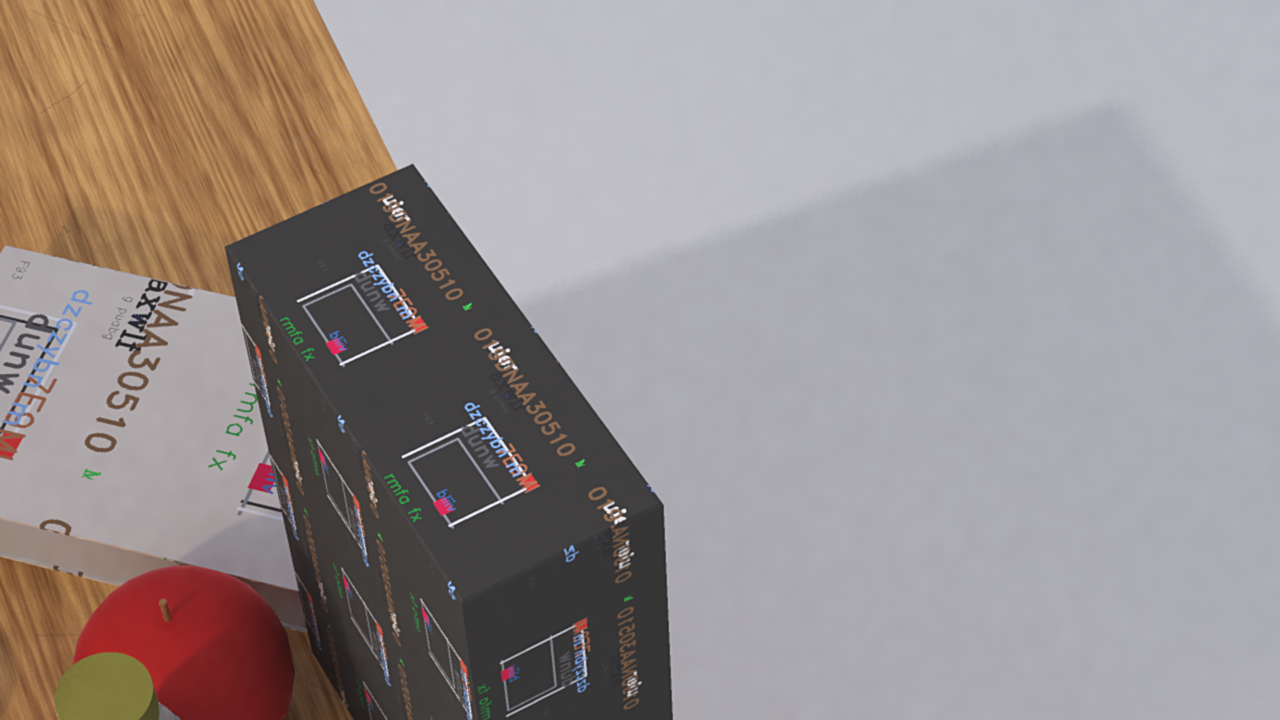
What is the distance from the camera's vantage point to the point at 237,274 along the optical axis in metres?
0.889

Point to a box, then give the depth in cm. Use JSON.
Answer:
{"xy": [445, 477], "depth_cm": 83.1}

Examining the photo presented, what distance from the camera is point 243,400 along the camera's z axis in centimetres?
110.0

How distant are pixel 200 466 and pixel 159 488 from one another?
0.017 m

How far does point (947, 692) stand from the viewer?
202.6 cm

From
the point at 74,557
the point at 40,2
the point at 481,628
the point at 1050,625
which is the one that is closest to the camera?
the point at 481,628

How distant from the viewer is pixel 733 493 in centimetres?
213.7

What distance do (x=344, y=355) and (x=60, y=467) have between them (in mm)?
260

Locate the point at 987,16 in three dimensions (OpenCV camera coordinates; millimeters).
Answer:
(285, -282, 2430)

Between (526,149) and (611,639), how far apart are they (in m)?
1.517

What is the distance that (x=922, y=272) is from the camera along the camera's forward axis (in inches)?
89.02

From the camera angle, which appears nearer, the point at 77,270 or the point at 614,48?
the point at 77,270

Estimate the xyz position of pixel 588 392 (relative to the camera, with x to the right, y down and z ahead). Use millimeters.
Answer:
(-38, 24, 2199)

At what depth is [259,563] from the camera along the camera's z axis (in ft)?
3.457

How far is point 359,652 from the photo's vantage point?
0.976m

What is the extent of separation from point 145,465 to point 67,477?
2.8 centimetres

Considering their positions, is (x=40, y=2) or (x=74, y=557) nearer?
(x=74, y=557)

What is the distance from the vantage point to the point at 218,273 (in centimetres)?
117.5
